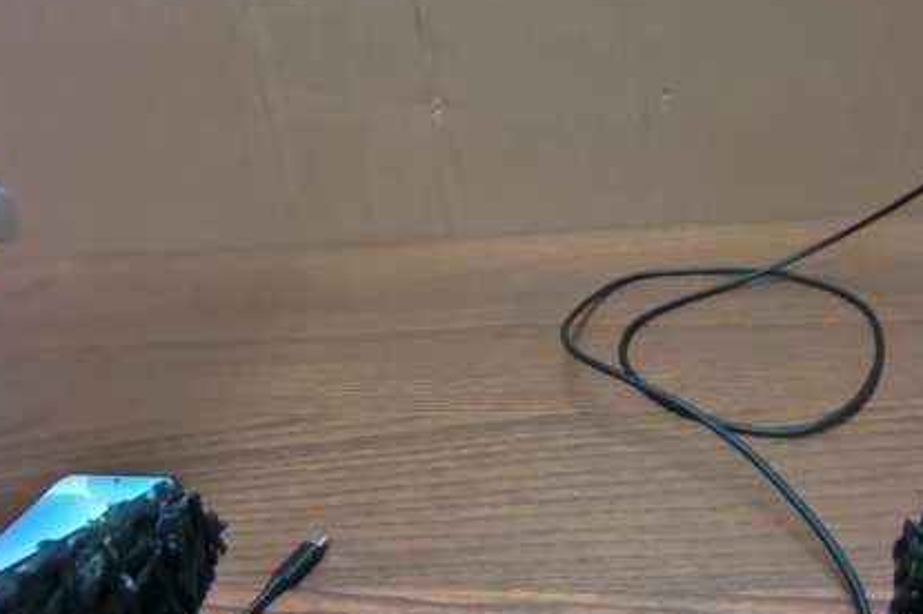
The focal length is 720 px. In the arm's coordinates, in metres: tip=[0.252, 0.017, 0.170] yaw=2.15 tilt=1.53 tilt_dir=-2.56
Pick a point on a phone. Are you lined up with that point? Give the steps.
Phone: at (76, 499)
Spot straight below the gripper: below the picture
Gap right in the picture ≈ -0.274 m
Gap up in the picture ≈ 0.207 m
Picture right, in the arm's axes = (cos(yaw), sin(yaw)) = (cos(2.15), sin(2.15)) = (-0.547, 0.837)
Picture up, in the arm's axes = (-sin(yaw), cos(yaw)) = (-0.837, -0.547)
Move = gap right * picture right + gap up * picture up = -0.274 * (-0.547, 0.837) + 0.207 * (-0.837, -0.547) = (-0.023, -0.343) m
New position = tip + move = (0.252, 0.017) + (-0.023, -0.343) = (0.229, -0.326) m
Distance to move = sqrt((-0.023)^2 + (-0.343)^2) = 0.344 m
Lined up (within 0.02 m)? 0.344 >= 0.02, so no
